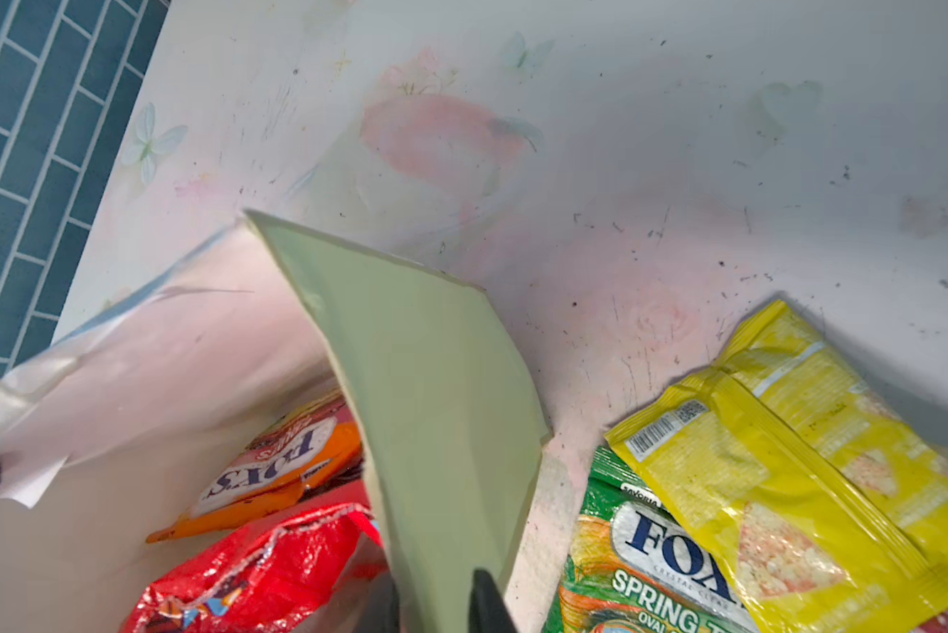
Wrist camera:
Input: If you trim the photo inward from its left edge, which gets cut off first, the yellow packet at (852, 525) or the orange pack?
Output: The orange pack.
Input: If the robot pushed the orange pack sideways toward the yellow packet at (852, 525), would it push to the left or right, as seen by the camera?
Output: Right.
